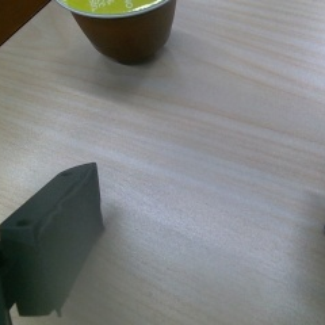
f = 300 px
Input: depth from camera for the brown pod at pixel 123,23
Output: It's 111 millimeters away.
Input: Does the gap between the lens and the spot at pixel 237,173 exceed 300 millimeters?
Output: No.
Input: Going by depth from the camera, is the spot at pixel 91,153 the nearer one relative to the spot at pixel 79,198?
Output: No.
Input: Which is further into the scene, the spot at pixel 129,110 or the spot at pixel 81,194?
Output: The spot at pixel 129,110 sits farther back.
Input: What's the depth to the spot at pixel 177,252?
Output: The spot at pixel 177,252 sits about 99 millimeters away.
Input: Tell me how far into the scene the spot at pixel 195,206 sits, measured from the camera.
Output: The camera is 106 millimeters from the spot at pixel 195,206.
